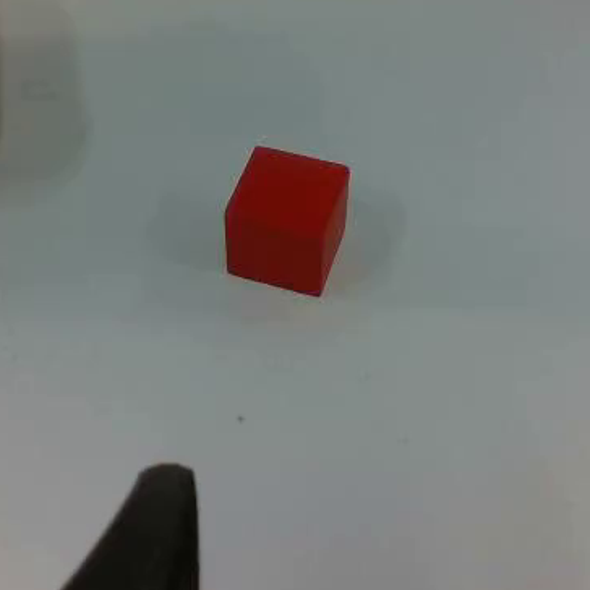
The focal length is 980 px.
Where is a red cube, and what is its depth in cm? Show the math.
Pixel: (286, 206)
Opposite edges: (269, 283), (301, 155)
Size in pixels = sqrt((301 - 269)**2 + (283 - 155)**2) = 132 px
Real size ~ 6.5 cm
Distance = focal length * real size / size in pixels = 980 * 6.5 / 132 = 48.3 cm
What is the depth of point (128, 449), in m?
0.437
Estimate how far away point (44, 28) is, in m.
0.638
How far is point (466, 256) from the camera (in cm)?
50.5
